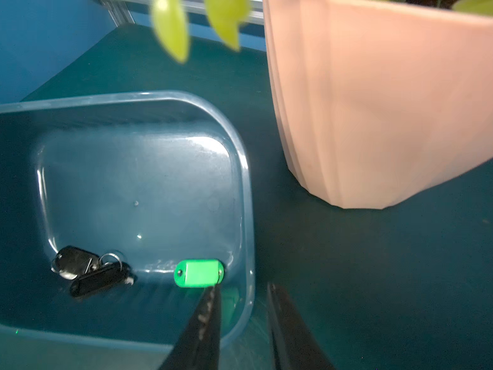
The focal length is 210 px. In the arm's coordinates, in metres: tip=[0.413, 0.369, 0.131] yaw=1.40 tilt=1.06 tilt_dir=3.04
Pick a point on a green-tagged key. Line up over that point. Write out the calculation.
Green-tagged key: pixel (196, 273)
Where the gripper would land: (259, 322)
Error right in the picture ≈ -0.055 m
Error up in the picture ≈ 0.035 m
Picture right, in the arm's axes = (cos(yaw), sin(yaw)) = (cos(1.40), sin(1.40)) = (0.170, 0.985)
Picture up, in the arm's axes = (-sin(yaw), cos(yaw)) = (-0.985, 0.170)
Move = error right × picture right + error up × picture up = -0.055 × (0.170, 0.985) + 0.035 × (-0.985, 0.170) = (-0.044, -0.048) m
New position = tip + move = (0.413, 0.369) + (-0.044, -0.048) = (0.369, 0.321) m
Distance to move = √((-0.044)² + (-0.048)²) = 0.065 m
Lined up to begin with (within 0.02 m)? 0.065 ≥ 0.02, so no
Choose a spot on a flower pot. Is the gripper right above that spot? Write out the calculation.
Flower pot: pixel (408, 89)
Where the gripper would land: (259, 322)
Error right in the picture ≈ 0.076 m
Error up in the picture ≈ 0.075 m
Picture right, in the arm's axes = (cos(yaw), sin(yaw)) = (cos(1.40), sin(1.40)) = (0.170, 0.985)
Picture up, in the arm's axes = (-sin(yaw), cos(yaw)) = (-0.985, 0.170)
Move = error right × picture right + error up × picture up = 0.076 × (0.170, 0.985) + 0.075 × (-0.985, 0.170) = (-0.061, 0.088) m
New position = tip + move = (0.413, 0.369) + (-0.061, 0.088) = (0.352, 0.457) m
Distance to move = √((-0.061)² + 0.088²) = 0.107 m
Lined up (within 0.02 m)? 0.107 ≥ 0.02, so no
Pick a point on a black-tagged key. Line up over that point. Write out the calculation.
Black-tagged key: pixel (73, 262)
Where the gripper would land: (259, 322)
Error right in the picture ≈ -0.182 m
Error up in the picture ≈ 0.047 m
Picture right, in the arm's axes = (cos(yaw), sin(yaw)) = (cos(1.40), sin(1.40)) = (0.170, 0.985)
Picture up, in the arm's axes = (-sin(yaw), cos(yaw)) = (-0.985, 0.170)
Move = error right × picture right + error up × picture up = -0.182 × (0.170, 0.985) + 0.047 × (-0.985, 0.170) = (-0.077, -0.171) m
New position = tip + move = (0.413, 0.369) + (-0.077, -0.171) = (0.336, 0.198) m
Distance to move = √((-0.077)² + (-0.171)²) = 0.188 m
Lined up to begin with (within 0.02 m)? 0.188 ≥ 0.02, so no
